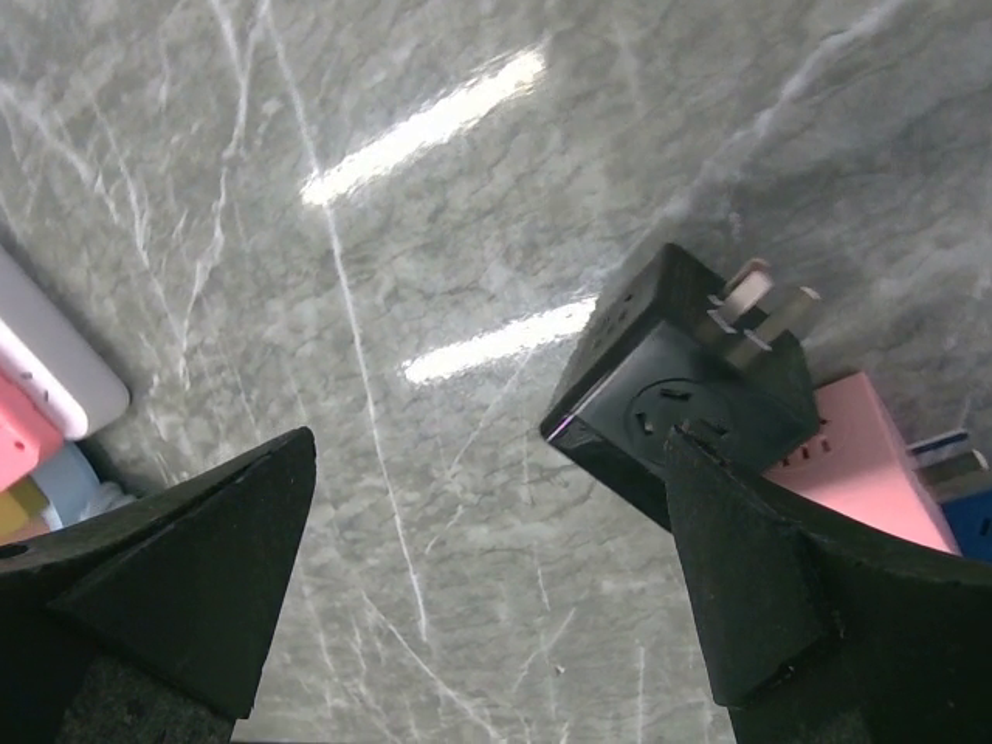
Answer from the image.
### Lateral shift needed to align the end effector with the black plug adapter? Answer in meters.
0.053 m right.

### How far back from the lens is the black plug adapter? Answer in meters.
About 0.164 m.

